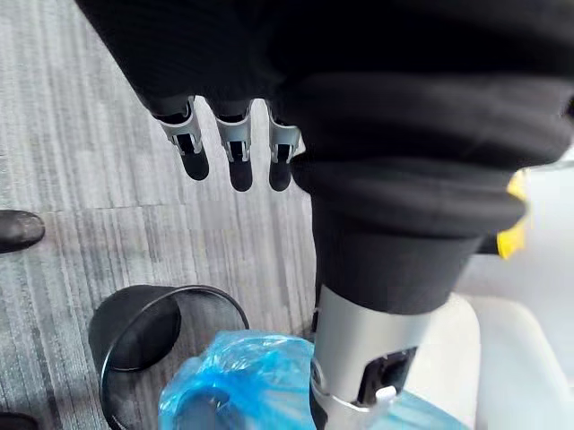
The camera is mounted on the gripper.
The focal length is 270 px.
From the camera, how far is the point at (508,15) in centimetres?
Answer: 4.0 centimeters.
Let me know the depth of the point at (8,49). Answer in centimetres.
Answer: 41.4 centimeters.
Guess how far the point at (547,328) is from the lens. Answer in centimetres.
Answer: 76.4 centimeters.
How far do you reckon the point at (456,354) is from the point at (8,49) in centimetres?
Answer: 95.5 centimeters.
Find the real distance, not the image one, between the point at (547,328) and the point at (508,15). Answer in centimetres.
Answer: 105.0 centimeters.
